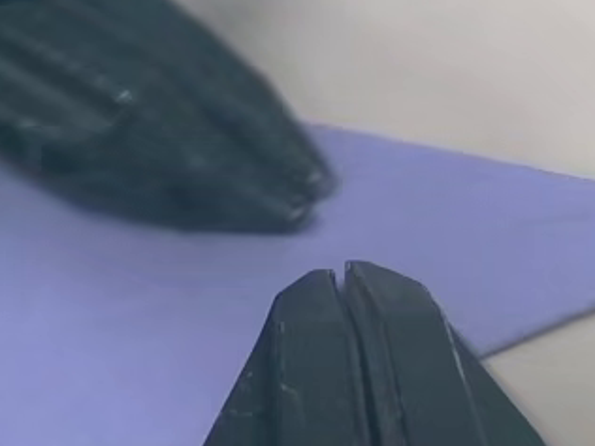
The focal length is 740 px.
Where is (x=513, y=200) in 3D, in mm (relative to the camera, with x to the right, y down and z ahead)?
(30, -3, 103)

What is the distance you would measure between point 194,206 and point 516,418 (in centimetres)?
5.7

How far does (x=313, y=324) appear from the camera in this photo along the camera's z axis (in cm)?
7.4

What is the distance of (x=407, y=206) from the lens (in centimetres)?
10.0

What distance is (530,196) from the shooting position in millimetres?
104

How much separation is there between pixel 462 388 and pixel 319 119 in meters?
0.064

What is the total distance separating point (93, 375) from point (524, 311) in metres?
0.058

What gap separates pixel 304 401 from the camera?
66 mm

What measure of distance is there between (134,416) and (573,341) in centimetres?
5.6

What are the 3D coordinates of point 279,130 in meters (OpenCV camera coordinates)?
(-0.003, -0.014, 0.109)

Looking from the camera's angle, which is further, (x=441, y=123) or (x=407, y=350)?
(x=441, y=123)

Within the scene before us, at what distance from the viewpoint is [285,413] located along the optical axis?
0.212 ft

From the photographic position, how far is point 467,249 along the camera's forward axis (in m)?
0.095

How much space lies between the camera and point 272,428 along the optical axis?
0.065 m

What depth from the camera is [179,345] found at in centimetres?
9.8

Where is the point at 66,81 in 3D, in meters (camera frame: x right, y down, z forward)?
(-0.034, -0.021, 0.107)

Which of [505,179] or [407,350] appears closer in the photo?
[407,350]

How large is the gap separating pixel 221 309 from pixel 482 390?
4.1 cm

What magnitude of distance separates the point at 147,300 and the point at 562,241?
5.7 cm

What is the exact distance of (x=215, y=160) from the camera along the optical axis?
106mm

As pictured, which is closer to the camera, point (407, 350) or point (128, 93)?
point (407, 350)
